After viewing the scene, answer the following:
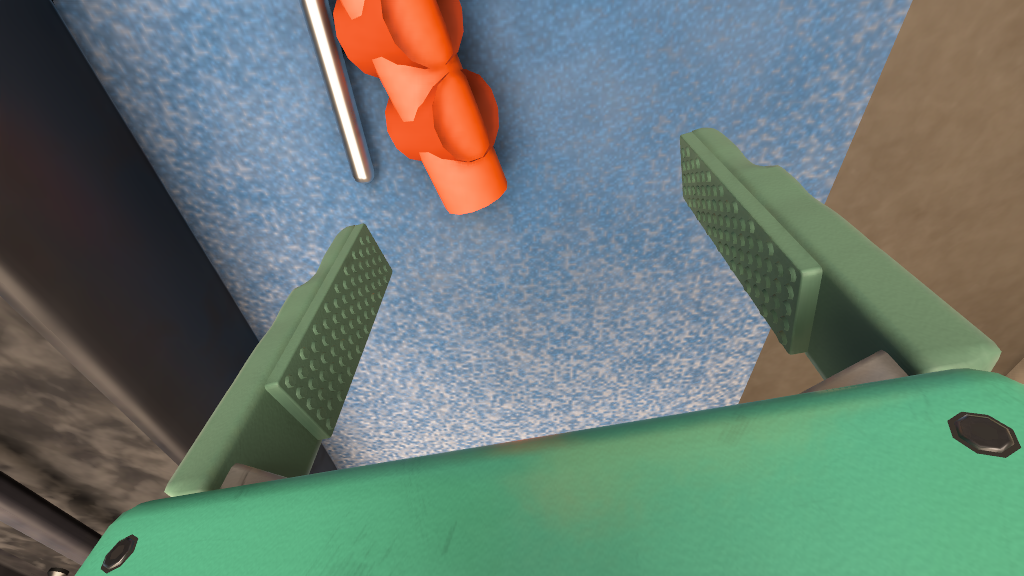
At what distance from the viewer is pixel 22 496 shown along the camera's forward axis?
1.138 ft

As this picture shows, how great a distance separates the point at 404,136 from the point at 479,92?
4.0 cm

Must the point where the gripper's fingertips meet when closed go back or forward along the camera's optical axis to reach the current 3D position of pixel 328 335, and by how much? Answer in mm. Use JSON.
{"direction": "back", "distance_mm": 30}

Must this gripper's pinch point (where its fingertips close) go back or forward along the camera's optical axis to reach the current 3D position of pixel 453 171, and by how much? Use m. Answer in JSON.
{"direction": "forward", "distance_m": 0.048}

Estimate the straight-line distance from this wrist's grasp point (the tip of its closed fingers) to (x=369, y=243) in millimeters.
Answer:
53

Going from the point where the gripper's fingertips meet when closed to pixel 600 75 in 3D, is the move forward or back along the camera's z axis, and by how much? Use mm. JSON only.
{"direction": "forward", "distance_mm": 55}

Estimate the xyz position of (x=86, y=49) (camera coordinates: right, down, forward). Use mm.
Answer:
(-189, -106, 191)

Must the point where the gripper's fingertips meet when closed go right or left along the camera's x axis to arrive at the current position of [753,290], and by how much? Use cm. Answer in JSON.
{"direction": "right", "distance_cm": 5.1}

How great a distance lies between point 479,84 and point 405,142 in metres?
0.042

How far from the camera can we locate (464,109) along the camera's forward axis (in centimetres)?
18.2

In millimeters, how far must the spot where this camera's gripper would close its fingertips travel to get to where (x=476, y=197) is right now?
62

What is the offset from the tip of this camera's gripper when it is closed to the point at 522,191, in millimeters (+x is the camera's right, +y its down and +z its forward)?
(3, -27, 91)

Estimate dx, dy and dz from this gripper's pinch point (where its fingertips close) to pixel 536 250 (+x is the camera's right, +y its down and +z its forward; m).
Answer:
(0.012, 0.003, 0.116)

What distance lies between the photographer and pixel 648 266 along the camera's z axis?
0.878 ft

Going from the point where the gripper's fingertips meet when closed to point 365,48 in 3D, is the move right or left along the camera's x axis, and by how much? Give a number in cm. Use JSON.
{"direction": "left", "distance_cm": 5.9}

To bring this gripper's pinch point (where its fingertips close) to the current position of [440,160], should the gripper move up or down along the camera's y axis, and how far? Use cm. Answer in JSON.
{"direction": "up", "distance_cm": 3.1}

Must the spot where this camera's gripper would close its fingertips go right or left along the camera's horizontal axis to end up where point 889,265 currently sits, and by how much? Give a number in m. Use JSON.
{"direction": "right", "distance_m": 0.058}

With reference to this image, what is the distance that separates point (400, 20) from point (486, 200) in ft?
0.257

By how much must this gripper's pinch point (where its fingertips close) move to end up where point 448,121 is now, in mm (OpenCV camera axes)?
(-29, -44, 36)

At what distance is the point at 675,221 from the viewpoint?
0.248m
